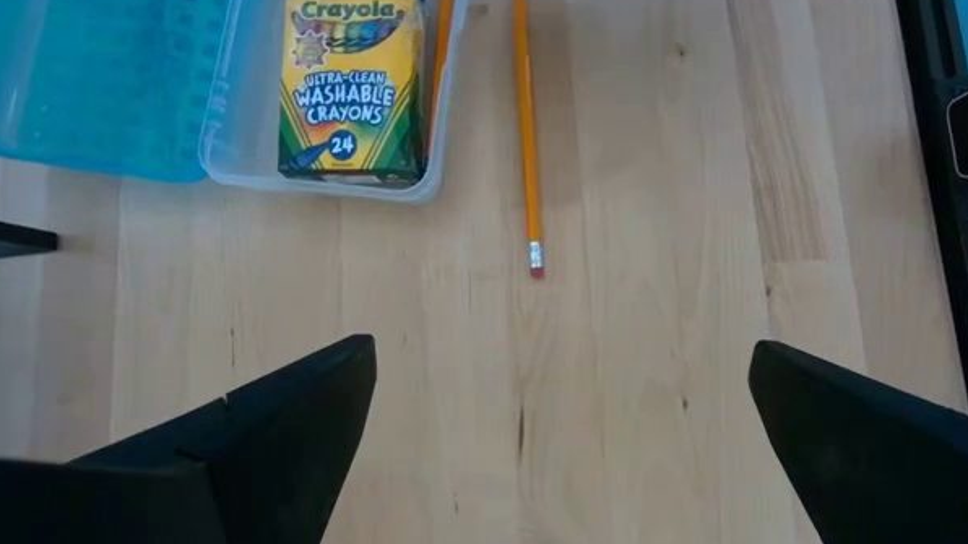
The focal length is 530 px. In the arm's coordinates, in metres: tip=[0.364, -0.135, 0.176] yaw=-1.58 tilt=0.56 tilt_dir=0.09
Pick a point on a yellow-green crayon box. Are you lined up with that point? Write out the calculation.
Yellow-green crayon box: at (353, 82)
Going straight down, the gripper lands at: (558, 377)
Error right in the picture: about -0.103 m
Error up in the picture: about 0.151 m
Picture right, in the arm's axes = (cos(yaw), sin(yaw)) = (cos(-1.58), sin(-1.58)) = (-0.009, -1.000)
Picture up, in the arm's axes = (-sin(yaw), cos(yaw)) = (1.000, -0.009)
Move = error right * picture right + error up * picture up = -0.103 * (-0.009, -1.000) + 0.151 * (1.000, -0.009) = (0.152, 0.102) m
New position = tip + move = (0.364, -0.135) + (0.152, 0.102) = (0.516, -0.033) m
Length of the move = sqrt(0.152^2 + 0.102^2) = 0.183 m
Lined up (within 0.02 m)? 0.183 >= 0.02, so no
